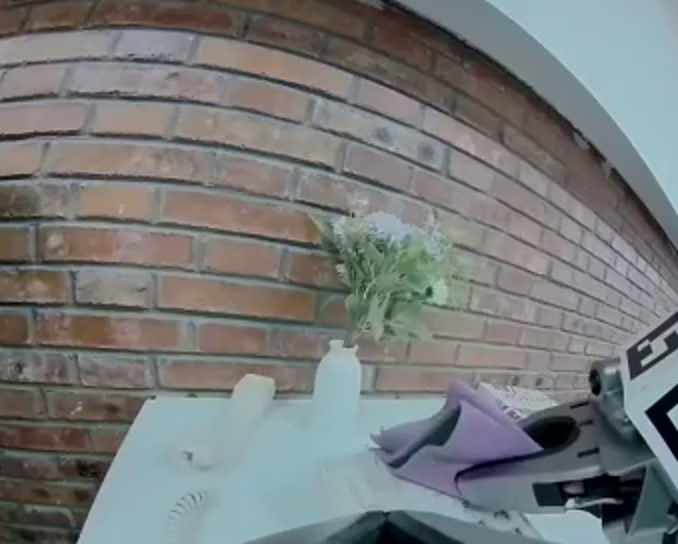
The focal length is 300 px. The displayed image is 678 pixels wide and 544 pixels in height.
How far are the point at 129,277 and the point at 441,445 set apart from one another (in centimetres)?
44.0

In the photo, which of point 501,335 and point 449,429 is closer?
point 449,429

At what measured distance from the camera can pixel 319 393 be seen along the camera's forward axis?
367 mm

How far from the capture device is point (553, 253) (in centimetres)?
65.2

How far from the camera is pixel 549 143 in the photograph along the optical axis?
625 millimetres

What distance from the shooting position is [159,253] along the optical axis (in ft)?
1.336

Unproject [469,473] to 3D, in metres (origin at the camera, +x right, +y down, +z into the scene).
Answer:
(0.088, 0.133, 0.161)

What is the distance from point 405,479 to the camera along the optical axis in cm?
19.4

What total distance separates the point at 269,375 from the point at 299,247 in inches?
8.02

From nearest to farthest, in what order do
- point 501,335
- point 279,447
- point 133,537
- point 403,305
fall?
1. point 133,537
2. point 279,447
3. point 403,305
4. point 501,335

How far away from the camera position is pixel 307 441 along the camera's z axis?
34.2 cm

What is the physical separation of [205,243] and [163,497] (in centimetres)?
32.2

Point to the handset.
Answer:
(233,415)

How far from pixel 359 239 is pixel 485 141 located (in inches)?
15.25

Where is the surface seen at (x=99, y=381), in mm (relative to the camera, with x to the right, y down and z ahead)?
(-363, 135, 377)

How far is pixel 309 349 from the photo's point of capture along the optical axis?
47.7 centimetres

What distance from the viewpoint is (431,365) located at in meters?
0.556

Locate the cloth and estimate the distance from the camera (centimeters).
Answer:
(461,439), 16.2 centimeters

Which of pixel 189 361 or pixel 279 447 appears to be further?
pixel 189 361
